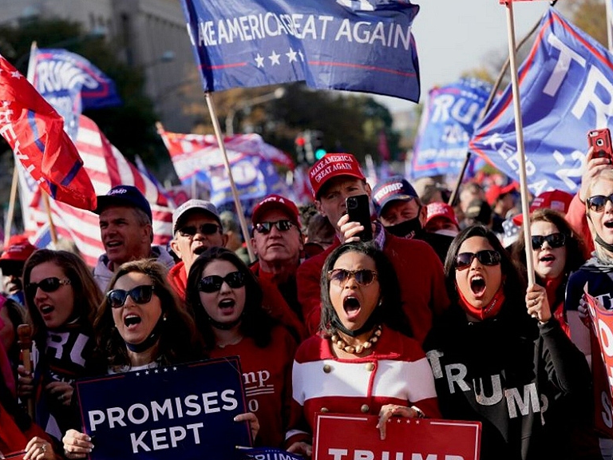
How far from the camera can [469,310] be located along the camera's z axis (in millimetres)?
4838

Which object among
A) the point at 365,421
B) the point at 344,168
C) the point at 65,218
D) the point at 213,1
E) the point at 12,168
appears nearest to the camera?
the point at 365,421

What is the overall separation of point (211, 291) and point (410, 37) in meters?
2.33

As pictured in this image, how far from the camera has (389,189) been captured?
7.07 m

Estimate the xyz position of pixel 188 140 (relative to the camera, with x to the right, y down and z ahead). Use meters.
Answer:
(-1.57, -1.20, 14.84)

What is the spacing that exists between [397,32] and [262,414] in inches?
104

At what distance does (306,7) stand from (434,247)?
1.66m

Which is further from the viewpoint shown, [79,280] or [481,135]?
[481,135]

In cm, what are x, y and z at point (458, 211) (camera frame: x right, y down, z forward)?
(157, -19, 1137)

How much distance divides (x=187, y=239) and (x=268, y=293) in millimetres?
981

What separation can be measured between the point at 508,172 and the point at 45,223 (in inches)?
195

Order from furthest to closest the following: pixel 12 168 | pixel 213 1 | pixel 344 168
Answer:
pixel 12 168
pixel 213 1
pixel 344 168

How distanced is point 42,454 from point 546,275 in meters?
2.64

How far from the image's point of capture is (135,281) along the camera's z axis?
507cm

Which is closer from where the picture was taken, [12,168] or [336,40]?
[336,40]

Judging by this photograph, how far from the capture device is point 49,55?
11831 mm

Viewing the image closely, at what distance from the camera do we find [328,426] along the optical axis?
4.57 meters

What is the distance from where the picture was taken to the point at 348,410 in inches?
185

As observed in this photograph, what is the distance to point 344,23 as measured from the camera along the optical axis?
6.64 metres

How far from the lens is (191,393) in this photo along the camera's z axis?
4.81 metres

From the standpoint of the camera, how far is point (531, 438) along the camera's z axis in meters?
4.62

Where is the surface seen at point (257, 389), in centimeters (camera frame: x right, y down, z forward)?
(-23, 74, 513)
